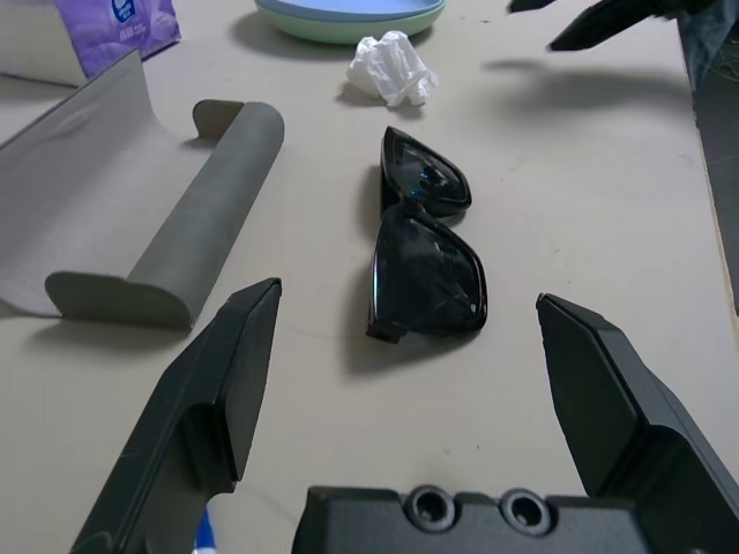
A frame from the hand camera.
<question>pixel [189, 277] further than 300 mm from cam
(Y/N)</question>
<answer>N</answer>
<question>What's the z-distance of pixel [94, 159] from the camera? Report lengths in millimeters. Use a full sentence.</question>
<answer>Looking through the camera, pixel [94, 159] is about 244 mm away.</answer>
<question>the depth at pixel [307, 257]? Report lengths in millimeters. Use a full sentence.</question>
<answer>Pixel [307, 257] is at a depth of 224 mm.</answer>
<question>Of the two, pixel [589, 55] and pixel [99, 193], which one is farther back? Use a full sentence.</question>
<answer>Depth comparison of pixel [589, 55] and pixel [99, 193]: the farther is pixel [589, 55].</answer>
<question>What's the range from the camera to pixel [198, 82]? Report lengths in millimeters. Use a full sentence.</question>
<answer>Pixel [198, 82] sits 363 mm from the camera.</answer>
